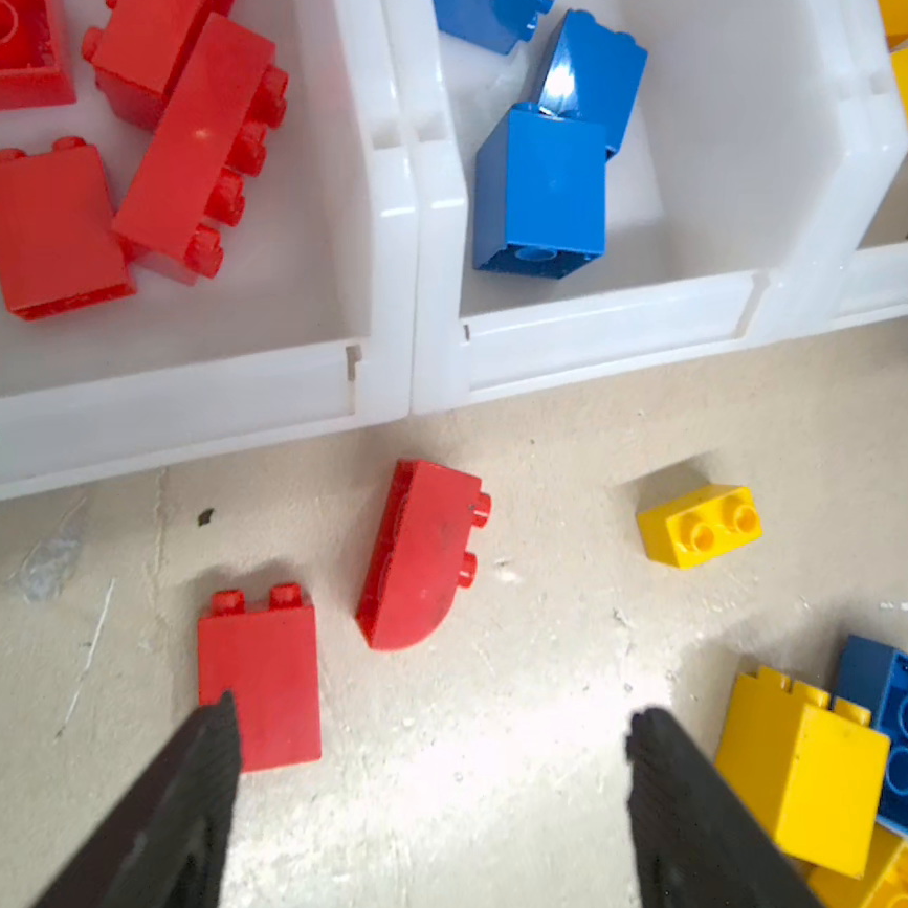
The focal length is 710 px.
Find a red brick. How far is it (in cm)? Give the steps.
Pixel: (267, 689)
Endpoints: (198, 680), (318, 675)
Size in the image = √((318 − 198)² + (680 − 675)²) = 120 px
Real size ≈ 3.1 cm
Depth = focal length × real size / size in the image = 710 × 3.1 / 120 = 18.3 cm
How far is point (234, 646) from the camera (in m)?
0.188
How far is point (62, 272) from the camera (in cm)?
18.9
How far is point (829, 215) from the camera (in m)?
0.190
